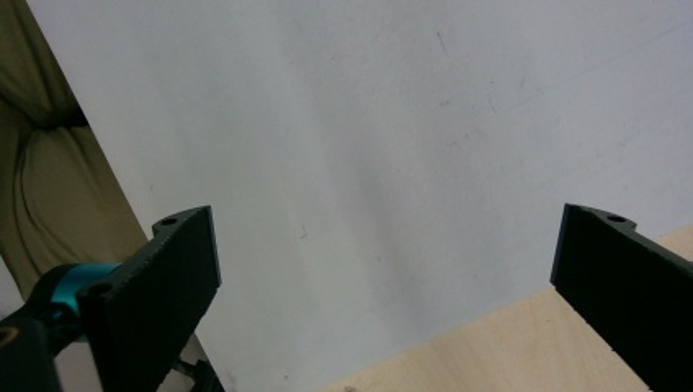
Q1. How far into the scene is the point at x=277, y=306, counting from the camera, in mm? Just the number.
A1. 245

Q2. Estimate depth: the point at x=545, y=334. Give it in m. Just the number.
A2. 0.256

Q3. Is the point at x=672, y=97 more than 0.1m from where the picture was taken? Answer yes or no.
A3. yes

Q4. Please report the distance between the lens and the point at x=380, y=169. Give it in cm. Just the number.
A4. 23.9

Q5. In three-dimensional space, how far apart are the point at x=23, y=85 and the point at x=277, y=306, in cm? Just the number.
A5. 38.9

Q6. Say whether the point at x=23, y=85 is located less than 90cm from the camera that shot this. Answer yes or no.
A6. yes

